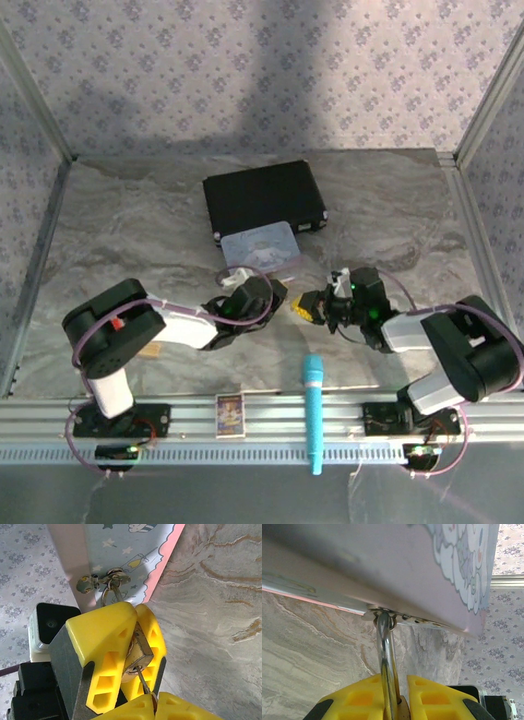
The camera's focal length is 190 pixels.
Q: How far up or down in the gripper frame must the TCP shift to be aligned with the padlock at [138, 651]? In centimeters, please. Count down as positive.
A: -1.6
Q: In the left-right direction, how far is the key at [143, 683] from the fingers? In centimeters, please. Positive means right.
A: -0.6
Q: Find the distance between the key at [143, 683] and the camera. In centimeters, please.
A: 10.7
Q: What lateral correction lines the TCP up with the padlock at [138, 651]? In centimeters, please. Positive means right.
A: -0.9
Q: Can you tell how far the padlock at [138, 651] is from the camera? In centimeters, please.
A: 10.8
